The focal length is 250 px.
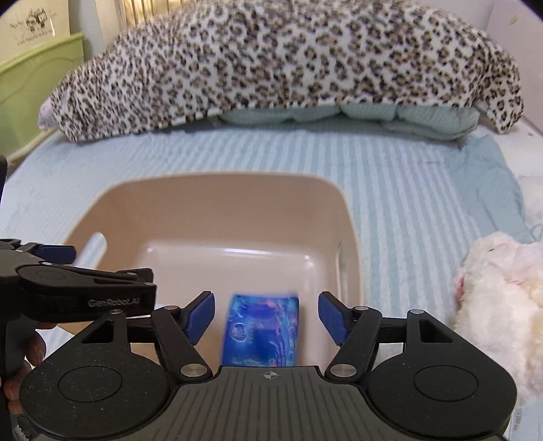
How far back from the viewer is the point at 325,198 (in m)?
0.258

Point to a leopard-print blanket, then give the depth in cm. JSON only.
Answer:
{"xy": [272, 64], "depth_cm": 43.9}

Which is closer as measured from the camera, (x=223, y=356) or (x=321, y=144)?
(x=223, y=356)

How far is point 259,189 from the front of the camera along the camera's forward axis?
27.7 cm

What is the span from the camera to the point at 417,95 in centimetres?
41.4

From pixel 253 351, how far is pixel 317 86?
1.652ft

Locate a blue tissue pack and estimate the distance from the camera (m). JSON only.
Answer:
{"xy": [261, 331], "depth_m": 0.224}

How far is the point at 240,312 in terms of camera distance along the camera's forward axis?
0.238 metres

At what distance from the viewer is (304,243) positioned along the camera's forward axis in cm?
31.6

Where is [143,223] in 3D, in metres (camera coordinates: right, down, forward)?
(-0.181, -0.020, 0.328)

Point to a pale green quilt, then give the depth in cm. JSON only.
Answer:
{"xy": [373, 115], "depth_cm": 54.3}

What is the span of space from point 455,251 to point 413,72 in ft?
1.231

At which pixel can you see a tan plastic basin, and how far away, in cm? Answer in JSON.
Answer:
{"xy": [217, 193], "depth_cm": 28.8}

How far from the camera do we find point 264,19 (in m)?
0.388

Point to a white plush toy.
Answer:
(502,299)

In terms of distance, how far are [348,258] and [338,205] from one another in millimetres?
58

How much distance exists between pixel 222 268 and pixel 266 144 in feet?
1.044

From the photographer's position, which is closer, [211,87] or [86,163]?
[211,87]

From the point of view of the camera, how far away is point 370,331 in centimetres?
7.7

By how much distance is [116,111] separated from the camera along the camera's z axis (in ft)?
1.842

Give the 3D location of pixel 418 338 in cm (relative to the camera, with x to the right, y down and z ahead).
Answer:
(4.7, 3.2, 6.6)

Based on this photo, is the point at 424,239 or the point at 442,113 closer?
the point at 424,239
